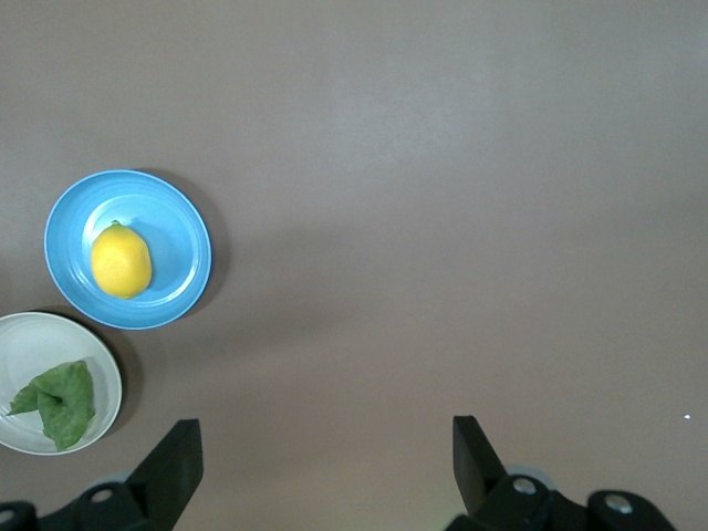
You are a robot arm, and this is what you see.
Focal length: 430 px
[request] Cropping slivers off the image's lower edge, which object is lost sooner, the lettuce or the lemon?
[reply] the lettuce
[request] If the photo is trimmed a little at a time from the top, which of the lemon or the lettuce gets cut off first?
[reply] the lemon
